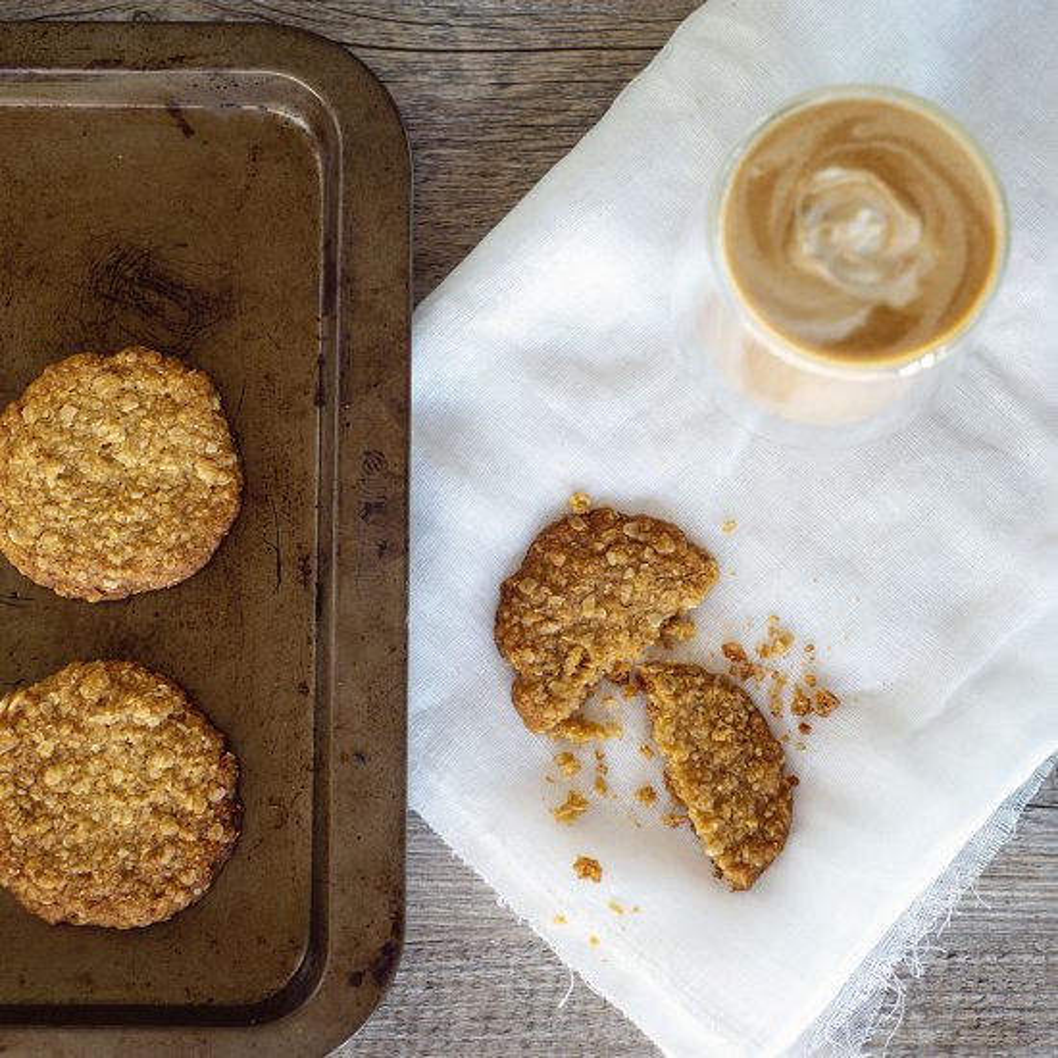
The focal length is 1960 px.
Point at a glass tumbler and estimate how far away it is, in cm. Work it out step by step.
Location: (839, 266)
Edges: (751, 428), (932, 104)
Size in the image = √((932 - 751)² + (428 - 104)²) = 371 px
True size ≈ 9.7 cm
Distance from the camera = focal length × true size / size in the image = 1960 × 9.7 / 371 = 51.2 cm
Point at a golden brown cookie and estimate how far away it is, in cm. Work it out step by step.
Location: (593, 604)
Edges: (512, 697), (672, 526)
Size in the image = √((672 - 512)² + (697 - 526)²) = 234 px
True size ≈ 7.1 cm
Distance from the camera = focal length × true size / size in the image = 1960 × 7.1 / 234 = 59.5 cm
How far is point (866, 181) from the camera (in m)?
0.505
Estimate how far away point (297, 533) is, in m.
0.591
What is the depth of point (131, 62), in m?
0.586
